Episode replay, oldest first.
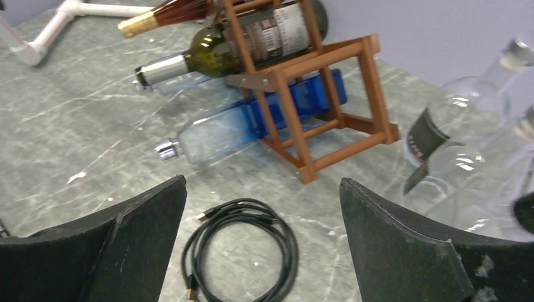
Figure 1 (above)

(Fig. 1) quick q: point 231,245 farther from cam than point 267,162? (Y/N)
N
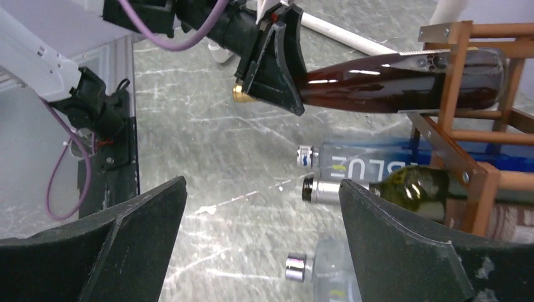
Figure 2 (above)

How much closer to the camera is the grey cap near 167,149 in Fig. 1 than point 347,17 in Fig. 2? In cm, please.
21.3
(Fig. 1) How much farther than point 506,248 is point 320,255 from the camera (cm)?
36.0
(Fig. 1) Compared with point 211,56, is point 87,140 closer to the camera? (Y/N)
N
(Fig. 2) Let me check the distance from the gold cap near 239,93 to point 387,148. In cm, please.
21.5
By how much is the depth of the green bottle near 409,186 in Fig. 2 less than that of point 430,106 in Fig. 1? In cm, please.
13.1
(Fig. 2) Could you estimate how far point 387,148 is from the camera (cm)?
35.9
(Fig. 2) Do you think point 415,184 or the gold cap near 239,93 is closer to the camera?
point 415,184
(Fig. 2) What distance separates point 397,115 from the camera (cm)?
48.8
